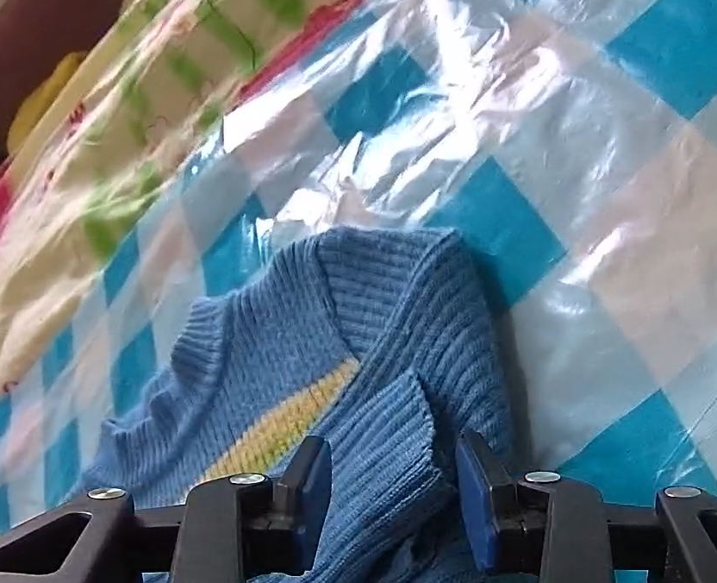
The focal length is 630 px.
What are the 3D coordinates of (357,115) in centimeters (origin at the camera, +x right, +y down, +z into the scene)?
(-0.1, -8.8, 31.4)

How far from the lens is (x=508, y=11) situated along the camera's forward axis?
0.857 ft

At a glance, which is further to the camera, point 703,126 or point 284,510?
point 703,126

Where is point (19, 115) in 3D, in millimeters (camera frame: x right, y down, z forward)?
(-1126, -577, 1864)

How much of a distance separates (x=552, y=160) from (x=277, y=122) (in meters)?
0.192

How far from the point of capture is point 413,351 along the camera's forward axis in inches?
7.79

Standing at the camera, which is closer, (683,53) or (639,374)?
(639,374)

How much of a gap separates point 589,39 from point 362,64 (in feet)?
0.453

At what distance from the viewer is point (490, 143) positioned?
236 millimetres

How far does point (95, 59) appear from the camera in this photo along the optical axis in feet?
2.969

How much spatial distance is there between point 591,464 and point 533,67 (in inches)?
6.04

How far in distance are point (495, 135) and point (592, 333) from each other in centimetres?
9.4

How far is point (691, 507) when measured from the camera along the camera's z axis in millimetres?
79

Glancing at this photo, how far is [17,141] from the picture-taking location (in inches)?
71.49

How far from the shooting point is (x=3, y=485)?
0.459 m

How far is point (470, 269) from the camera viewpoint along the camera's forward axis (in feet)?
0.675

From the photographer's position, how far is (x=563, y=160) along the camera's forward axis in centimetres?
20.6

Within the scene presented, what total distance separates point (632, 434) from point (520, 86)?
0.143 meters

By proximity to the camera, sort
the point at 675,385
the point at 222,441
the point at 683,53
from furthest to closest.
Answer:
1. the point at 222,441
2. the point at 683,53
3. the point at 675,385

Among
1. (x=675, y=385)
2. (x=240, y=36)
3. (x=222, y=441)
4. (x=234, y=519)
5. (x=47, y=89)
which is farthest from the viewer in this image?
(x=47, y=89)

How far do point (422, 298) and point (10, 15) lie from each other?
84.28 inches

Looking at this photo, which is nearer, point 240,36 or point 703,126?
point 703,126

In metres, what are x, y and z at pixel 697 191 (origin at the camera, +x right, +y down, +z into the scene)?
(0.095, -0.029, 0.162)
